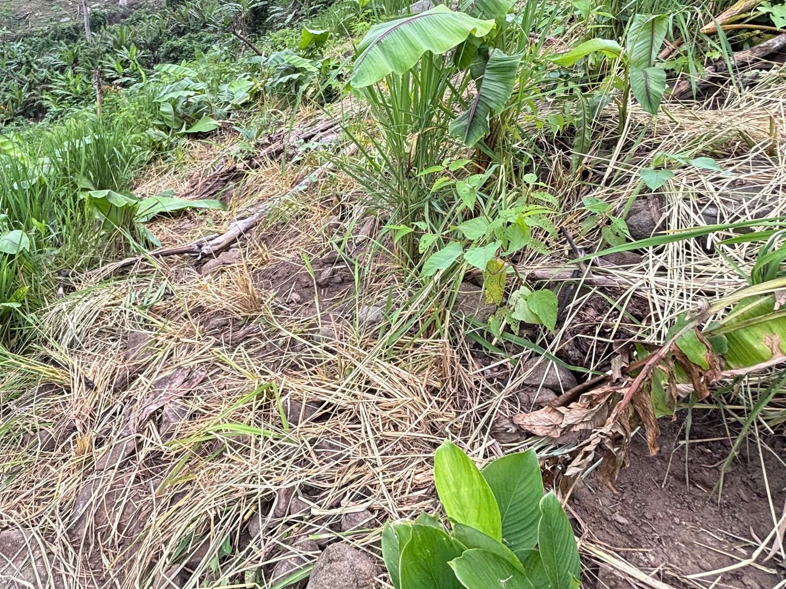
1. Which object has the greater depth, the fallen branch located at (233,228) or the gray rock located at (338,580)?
The fallen branch
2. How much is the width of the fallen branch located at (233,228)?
Around 0.2 feet
